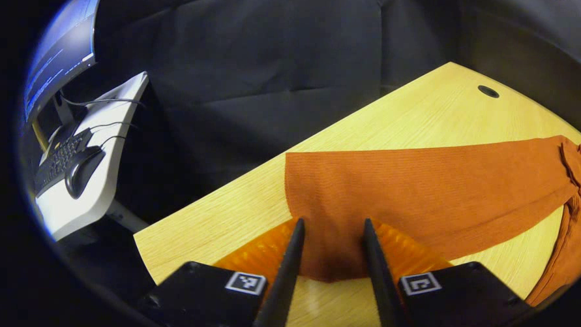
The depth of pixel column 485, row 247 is 9.7 cm.
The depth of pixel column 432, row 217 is 13.2 cm.
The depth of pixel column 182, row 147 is 63.1 cm.
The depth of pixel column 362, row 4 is 36.7 cm.
